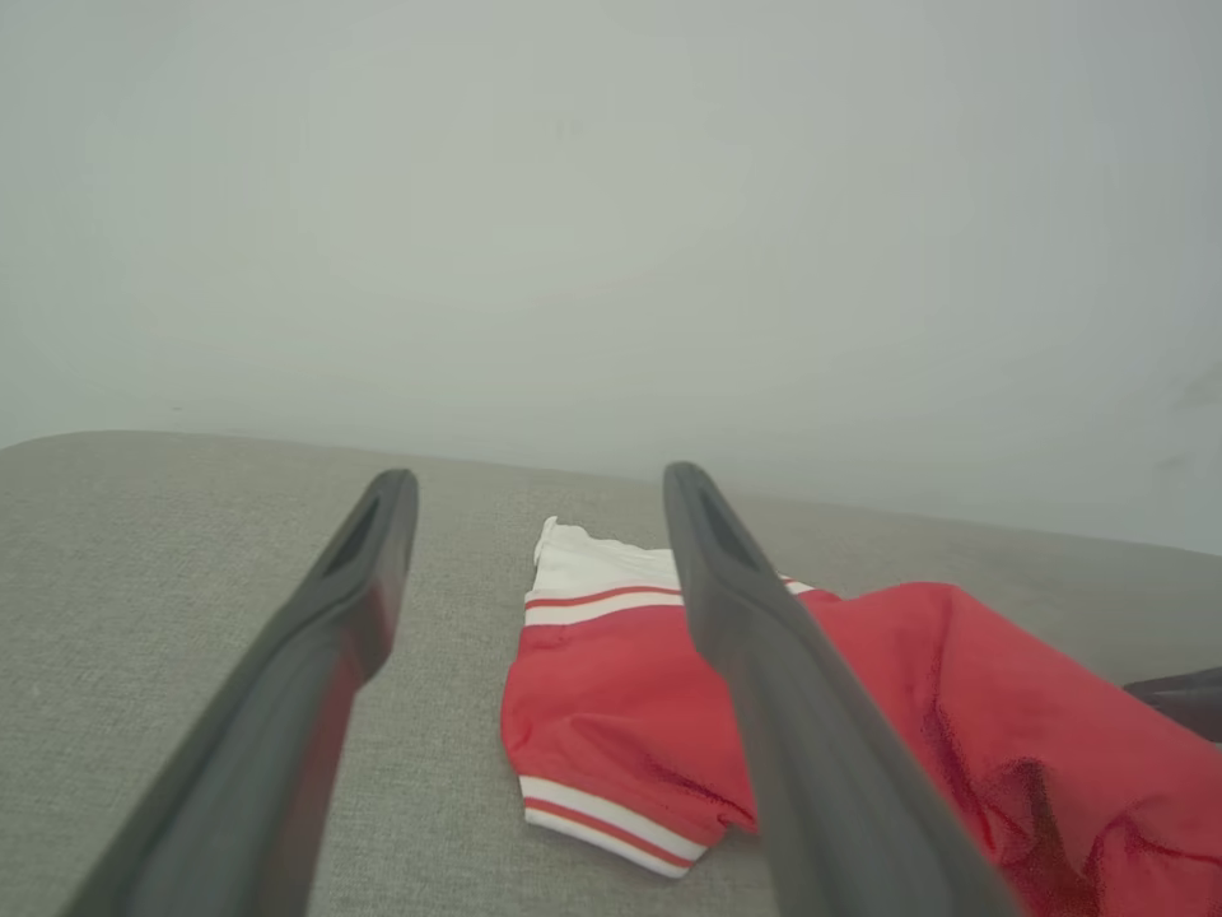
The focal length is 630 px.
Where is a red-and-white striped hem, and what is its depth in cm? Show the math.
Position in the image: (565, 810)
Edge pixels: (523, 794), (694, 861)
Apparent size = √((694 - 523)² + (861 - 794)²) = 184 px
True size ≈ 6.3 cm
Depth = focal length · true size / apparent size = 630 · 6.3 / 184 = 21.6 cm
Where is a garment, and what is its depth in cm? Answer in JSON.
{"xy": [1114, 813], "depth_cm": 16.8}
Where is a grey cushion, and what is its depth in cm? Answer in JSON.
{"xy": [5, 634], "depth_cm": 27.4}
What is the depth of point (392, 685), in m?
0.273
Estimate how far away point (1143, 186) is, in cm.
57.6
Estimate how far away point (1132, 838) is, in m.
0.166
